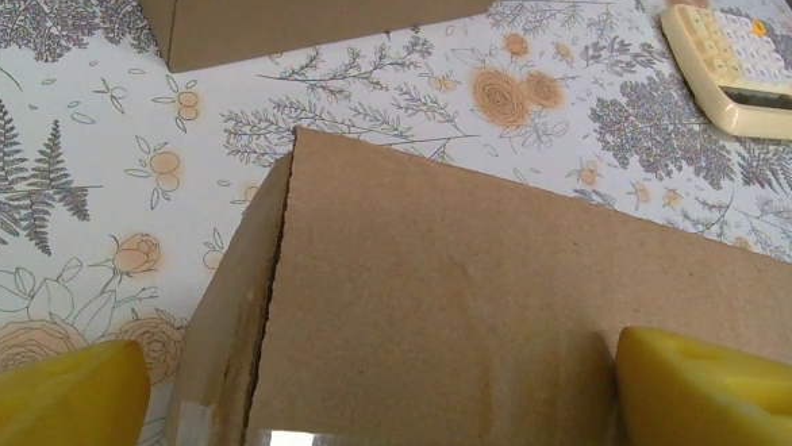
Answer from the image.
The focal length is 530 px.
(1) Need the vertical delta between the gripper's pointing axis and the box at (408, 319) in gripper coordinates. (Unit: millimetres)
Solution: up: 18 millimeters
(2) Tell me the sideways offset of the box at (408, 319) relative to the end effector. (Unit: millimetres)
Solution: right: 5 millimeters
(3) distance camera the box at (408, 319)
(Unit: millimetres)
Solution: 77 millimeters
